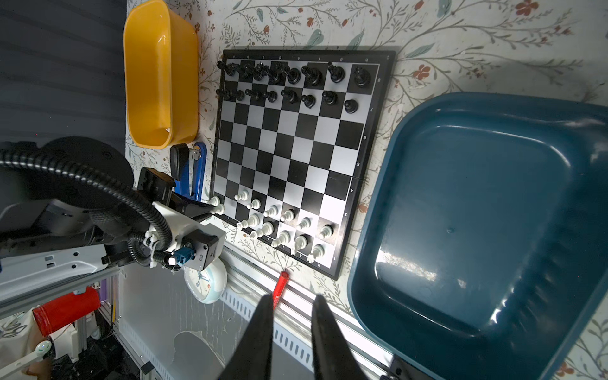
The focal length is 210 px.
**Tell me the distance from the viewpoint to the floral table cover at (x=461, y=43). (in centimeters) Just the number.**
22.3

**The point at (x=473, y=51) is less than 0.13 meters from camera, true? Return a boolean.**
False

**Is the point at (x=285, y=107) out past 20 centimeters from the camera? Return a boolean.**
True

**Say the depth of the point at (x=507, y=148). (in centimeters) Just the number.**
21.0

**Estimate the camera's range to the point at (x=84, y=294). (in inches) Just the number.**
31.7

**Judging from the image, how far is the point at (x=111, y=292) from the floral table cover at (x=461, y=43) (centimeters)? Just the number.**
112.2

